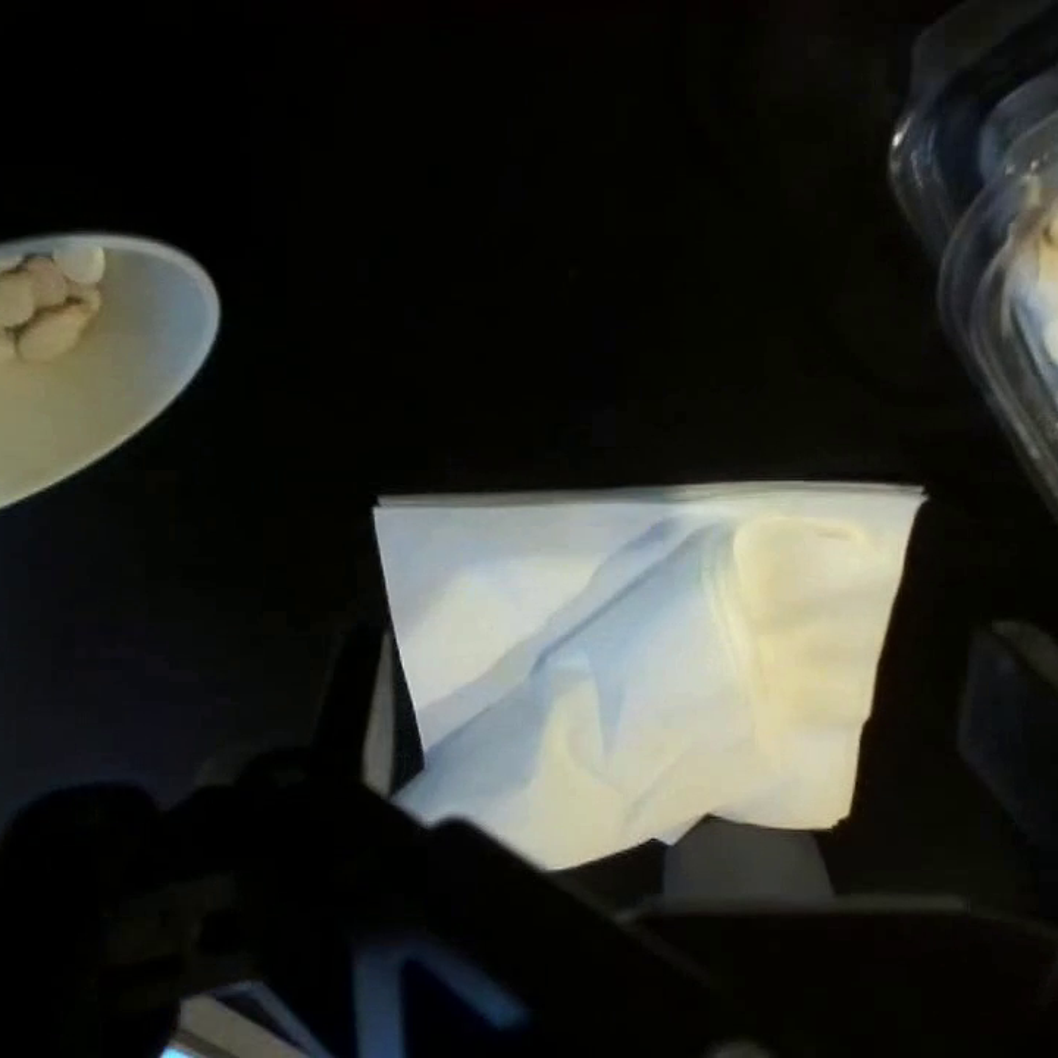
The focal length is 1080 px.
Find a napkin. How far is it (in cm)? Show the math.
Position in the image: (641, 629)
Endpoints: (408, 686), (877, 667)
Apparent size = sqrt((877 - 408)**2 + (686 - 667)**2) = 469 px
Physical size ~ 17.2 cm
Distance = focal length * physical size / apparent size = 1080 * 17.2 / 469 = 39.6 cm
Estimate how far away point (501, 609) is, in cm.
38.1
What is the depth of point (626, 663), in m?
0.387
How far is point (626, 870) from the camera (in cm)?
50.4
